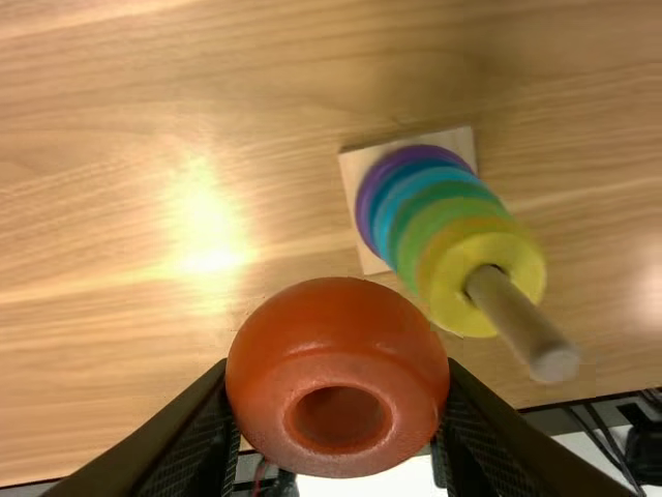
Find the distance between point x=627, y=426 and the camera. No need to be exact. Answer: Estimated at 37 centimetres.
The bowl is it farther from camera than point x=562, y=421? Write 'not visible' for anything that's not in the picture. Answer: not visible
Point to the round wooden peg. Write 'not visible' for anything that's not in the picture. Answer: x=516, y=320
